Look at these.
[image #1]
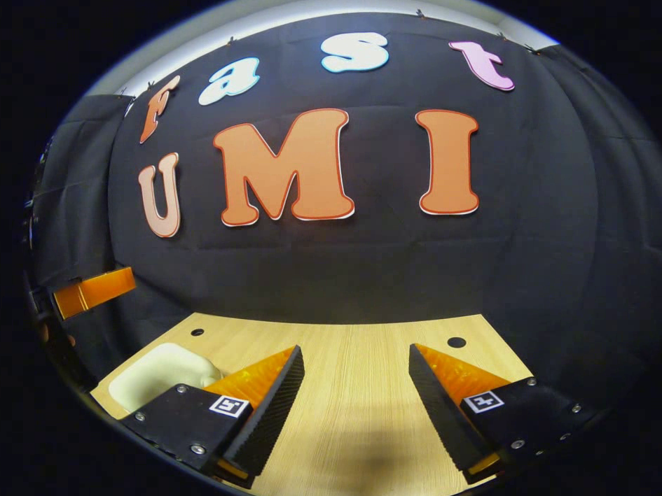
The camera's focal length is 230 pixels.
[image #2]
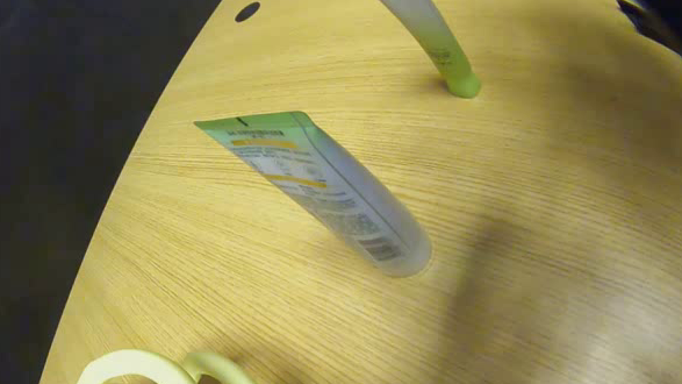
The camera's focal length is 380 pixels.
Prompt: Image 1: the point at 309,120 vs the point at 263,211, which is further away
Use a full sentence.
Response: Of the point at 309,120 and the point at 263,211, the one with the larger depth is the point at 263,211.

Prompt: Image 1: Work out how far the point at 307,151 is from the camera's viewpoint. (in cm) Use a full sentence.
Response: Seen from the camera, the point at 307,151 lies at a depth of 47.9 centimeters.

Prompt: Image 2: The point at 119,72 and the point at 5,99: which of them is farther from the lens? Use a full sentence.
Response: From the camera's viewpoint, the farther of the point at 119,72 and the point at 5,99 is the point at 119,72.

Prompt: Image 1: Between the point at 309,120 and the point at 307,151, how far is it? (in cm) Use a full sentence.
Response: The vector from the point at 307,151 to the point at 309,120 has a length of 9.2 centimeters.

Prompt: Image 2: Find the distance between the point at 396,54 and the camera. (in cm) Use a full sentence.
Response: The distance from the camera to the point at 396,54 is 34.2 centimeters.

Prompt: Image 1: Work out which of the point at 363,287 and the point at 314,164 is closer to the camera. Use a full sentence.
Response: Of the point at 363,287 and the point at 314,164, the one in front from the camera's view is the point at 314,164.

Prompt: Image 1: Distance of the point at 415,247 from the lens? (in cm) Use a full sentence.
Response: In camera coordinates, the point at 415,247 has a depth of 52.0 centimeters.

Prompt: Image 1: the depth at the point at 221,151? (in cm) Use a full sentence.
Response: The z-distance from the camera to the point at 221,151 is 50.8 centimeters.

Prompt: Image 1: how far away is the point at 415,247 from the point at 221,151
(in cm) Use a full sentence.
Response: The distance separating the point at 221,151 and the point at 415,247 is roughly 58.9 centimeters.

